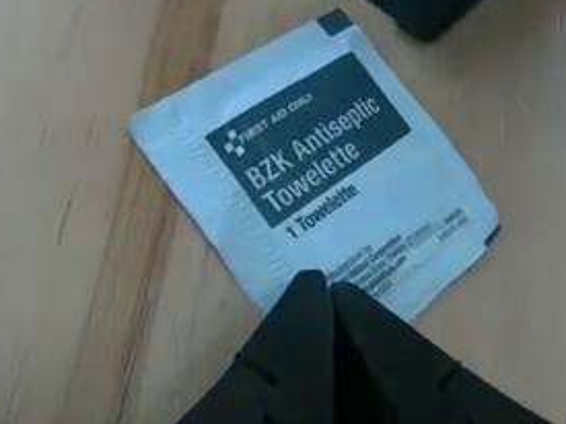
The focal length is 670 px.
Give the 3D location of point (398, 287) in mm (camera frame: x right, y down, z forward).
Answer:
(19, 13, 113)

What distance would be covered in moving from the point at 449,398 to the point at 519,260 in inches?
2.50

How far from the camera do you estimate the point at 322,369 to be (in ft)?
0.246

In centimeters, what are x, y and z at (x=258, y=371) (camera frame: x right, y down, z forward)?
(-0.3, 1.8, 7.4)

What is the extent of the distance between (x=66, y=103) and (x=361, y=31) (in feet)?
0.191

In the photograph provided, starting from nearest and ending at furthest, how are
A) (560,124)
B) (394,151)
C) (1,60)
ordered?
(1,60)
(394,151)
(560,124)

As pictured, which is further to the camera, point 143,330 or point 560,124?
point 560,124

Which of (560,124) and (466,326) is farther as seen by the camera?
(560,124)

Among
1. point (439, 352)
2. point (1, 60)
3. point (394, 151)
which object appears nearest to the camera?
point (439, 352)

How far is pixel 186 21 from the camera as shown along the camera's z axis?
116 mm

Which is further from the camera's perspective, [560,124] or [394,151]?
[560,124]

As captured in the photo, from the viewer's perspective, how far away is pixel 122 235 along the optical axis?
0.099 meters

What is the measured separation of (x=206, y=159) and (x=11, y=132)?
1.18 inches

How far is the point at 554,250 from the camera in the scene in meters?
0.129

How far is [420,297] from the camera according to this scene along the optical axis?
0.374 feet

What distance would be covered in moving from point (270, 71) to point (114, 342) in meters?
0.054

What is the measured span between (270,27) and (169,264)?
5.0 cm

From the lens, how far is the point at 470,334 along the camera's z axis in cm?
11.6

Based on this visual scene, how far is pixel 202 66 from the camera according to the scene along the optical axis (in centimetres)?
11.4

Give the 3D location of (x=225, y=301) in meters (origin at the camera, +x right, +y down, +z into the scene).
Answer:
(-0.009, 0.014, 0.102)

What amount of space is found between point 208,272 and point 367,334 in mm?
29

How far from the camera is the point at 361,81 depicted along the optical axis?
0.408 ft

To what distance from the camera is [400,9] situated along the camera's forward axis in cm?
11.9
